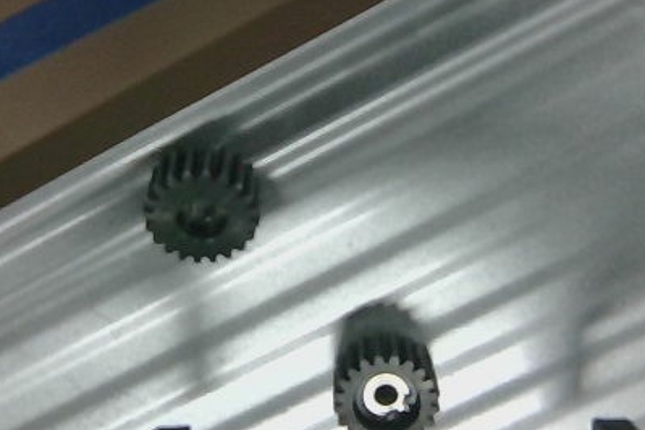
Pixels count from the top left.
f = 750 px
[request] From the middle of the image, which direction, right or left, should a sideways sweep go so that it meets the ribbed metal tray at (568, 149) on its way to the border?
[reply] right
[request] Measured horizontally, which side edge of the photo is a longer distance from the bearing gear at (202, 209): left or right?
[reply] right
